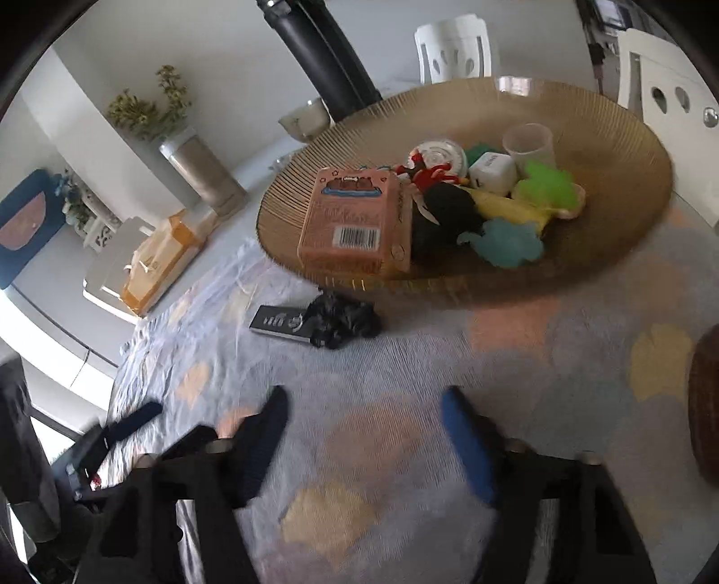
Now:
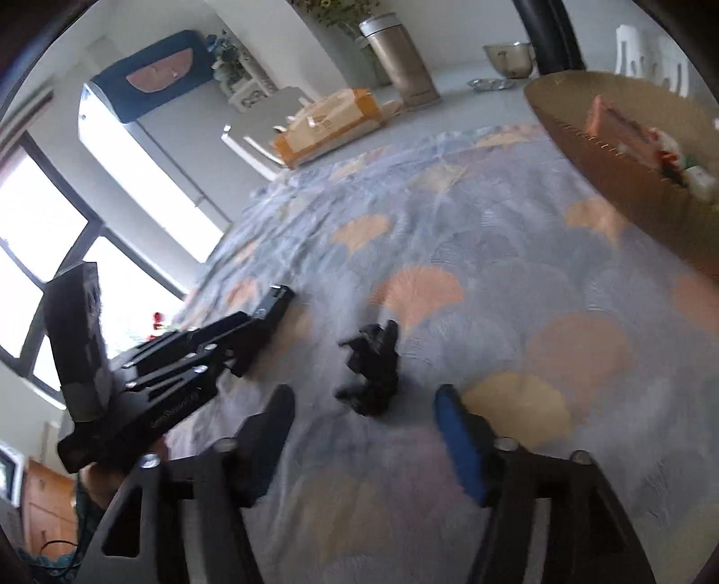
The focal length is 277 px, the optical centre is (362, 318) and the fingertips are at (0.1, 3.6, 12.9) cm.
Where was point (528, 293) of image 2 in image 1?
[309, 407]
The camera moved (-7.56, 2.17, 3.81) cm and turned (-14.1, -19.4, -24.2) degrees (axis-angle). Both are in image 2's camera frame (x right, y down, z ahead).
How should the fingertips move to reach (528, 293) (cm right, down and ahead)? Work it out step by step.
In image 1: (309, 407)
Lens distortion: too large to triangulate
Depth by eye ≈ 12.8 cm
Right of the camera ≈ 8.8 cm
Down from the camera ≈ -1.4 cm
From the fingertips = (right, down, depth) - fingertips = (8.8, -1.4, 12.8) - (0.1, 3.6, 12.9) = (8.7, -5.0, -0.1) cm
Would closing now pinch that exact spot? no
